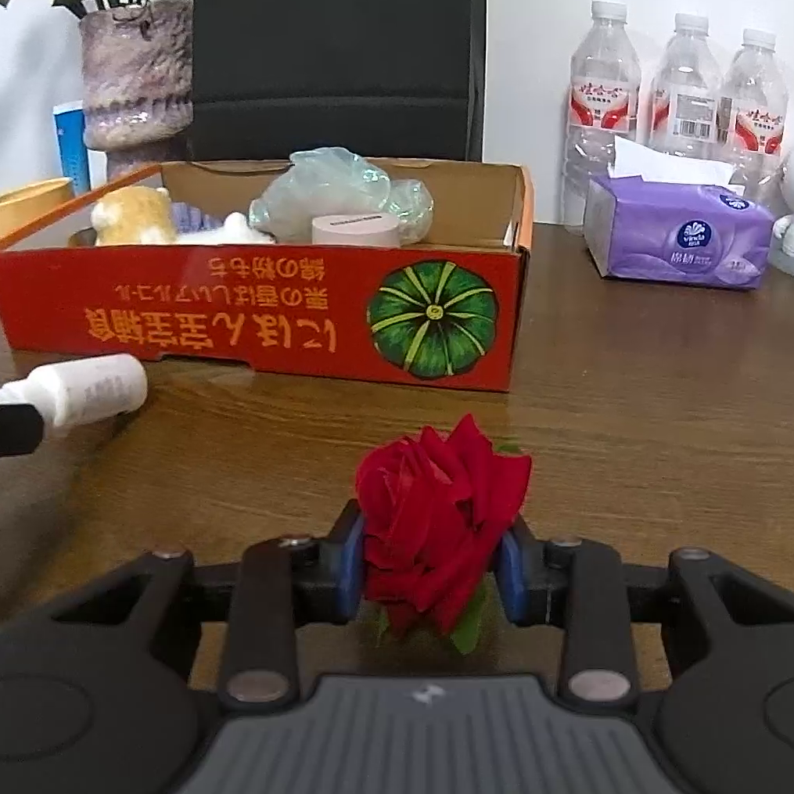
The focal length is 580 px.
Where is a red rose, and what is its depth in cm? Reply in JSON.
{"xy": [440, 503], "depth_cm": 12.1}
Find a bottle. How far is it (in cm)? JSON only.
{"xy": [606, 65], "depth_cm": 44.1}
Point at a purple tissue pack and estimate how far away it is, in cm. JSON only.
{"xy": [702, 235], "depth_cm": 39.4}
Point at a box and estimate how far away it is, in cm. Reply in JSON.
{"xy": [428, 312], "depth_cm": 26.1}
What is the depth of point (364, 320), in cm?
26.8
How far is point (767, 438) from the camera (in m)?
0.250
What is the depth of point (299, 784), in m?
0.042
